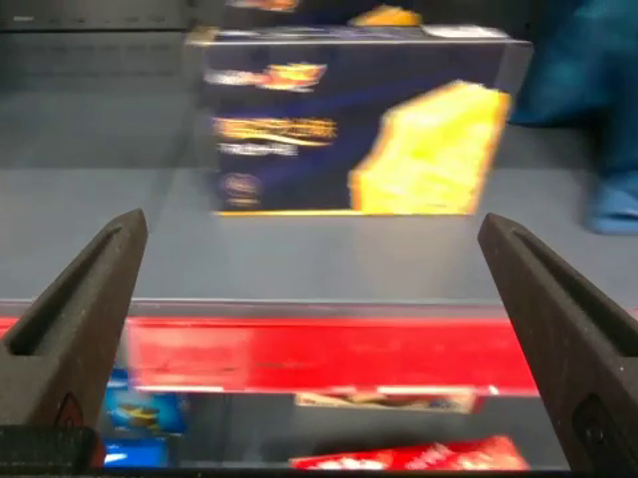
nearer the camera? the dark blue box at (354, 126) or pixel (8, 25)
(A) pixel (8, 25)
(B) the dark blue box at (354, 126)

(B)

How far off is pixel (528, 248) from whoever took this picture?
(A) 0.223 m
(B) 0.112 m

(B)

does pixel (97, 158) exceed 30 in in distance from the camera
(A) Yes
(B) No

(B)

